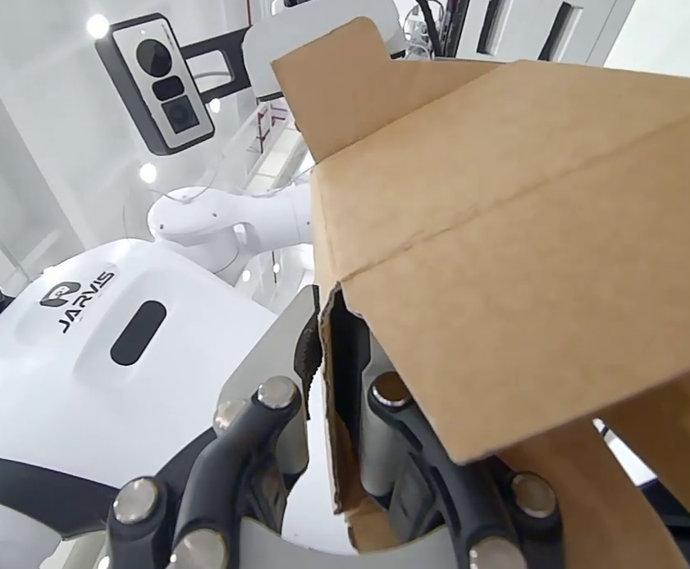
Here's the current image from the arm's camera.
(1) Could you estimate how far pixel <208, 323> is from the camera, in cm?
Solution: 38.7
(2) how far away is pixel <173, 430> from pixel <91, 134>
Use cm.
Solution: 417.0
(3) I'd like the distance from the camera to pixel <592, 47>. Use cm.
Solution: 75.7
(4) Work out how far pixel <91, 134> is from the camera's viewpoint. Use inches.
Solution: 140.8
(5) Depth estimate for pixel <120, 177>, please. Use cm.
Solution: 398.1
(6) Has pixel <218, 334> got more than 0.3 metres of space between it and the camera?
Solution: yes
